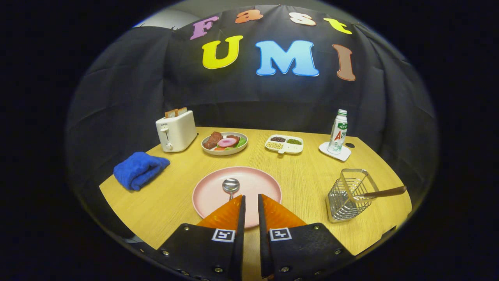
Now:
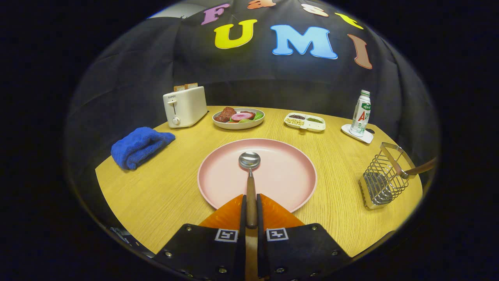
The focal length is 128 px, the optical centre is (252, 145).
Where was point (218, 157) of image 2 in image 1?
[207, 183]
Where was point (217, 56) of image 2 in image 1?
[205, 76]
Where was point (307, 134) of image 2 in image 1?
[284, 157]
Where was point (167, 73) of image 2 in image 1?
[158, 92]
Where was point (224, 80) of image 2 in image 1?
[211, 102]
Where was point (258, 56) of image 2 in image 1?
[243, 76]
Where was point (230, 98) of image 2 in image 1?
[217, 118]
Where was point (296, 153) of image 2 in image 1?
[269, 178]
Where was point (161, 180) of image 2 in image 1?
[163, 201]
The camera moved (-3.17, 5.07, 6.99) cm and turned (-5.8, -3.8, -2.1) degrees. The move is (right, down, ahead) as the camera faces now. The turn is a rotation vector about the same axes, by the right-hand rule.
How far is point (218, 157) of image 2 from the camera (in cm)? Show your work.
Same point in image 1: (207, 183)
Lens distortion: too large to triangulate
Depth by eye ≈ 27.1 cm
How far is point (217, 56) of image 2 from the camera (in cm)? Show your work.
Same point in image 1: (205, 76)
Lens distortion: too large to triangulate
Depth by eye ≈ 60.9 cm
